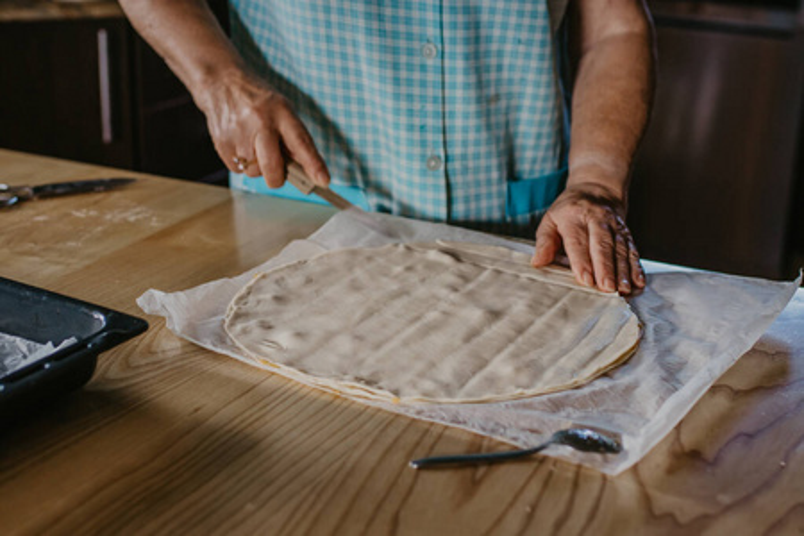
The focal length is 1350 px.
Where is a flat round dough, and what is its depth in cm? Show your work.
Position in the image: (433, 326)
Endpoints: (226, 318), (636, 333)
Size in the image = sqrt((636 - 226)**2 + (333 - 318)**2) = 410 px
True size ~ 40.6 cm
Depth = focal length * true size / size in the image = 1350 * 40.6 / 410 = 133.7 cm
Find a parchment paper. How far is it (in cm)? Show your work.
Position in the image: (610, 404)
Endpoints: (143, 297), (733, 361)
Size in the image = sqrt((733 - 143)**2 + (361 - 297)**2) = 593 px
True size ~ 57.3 cm
Depth = focal length * true size / size in the image = 1350 * 57.3 / 593 = 130.4 cm
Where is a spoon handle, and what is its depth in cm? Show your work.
Position in the image: (476, 458)
Endpoints: (411, 465), (551, 443)
Size in the image = sqrt((551 - 411)**2 + (465 - 443)**2) = 142 px
True size ~ 11.6 cm
Depth = focal length * true size / size in the image = 1350 * 11.6 / 142 = 110.3 cm
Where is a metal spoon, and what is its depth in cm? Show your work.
Position in the image: (558, 438)
Endpoints: (411, 465), (617, 440)
Size in the image = sqrt((617 - 411)**2 + (465 - 440)**2) = 208 px
True size ~ 17.4 cm
Depth = focal length * true size / size in the image = 1350 * 17.4 / 208 = 112.9 cm
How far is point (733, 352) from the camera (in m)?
1.283
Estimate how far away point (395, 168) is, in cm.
171.4
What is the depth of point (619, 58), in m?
1.706
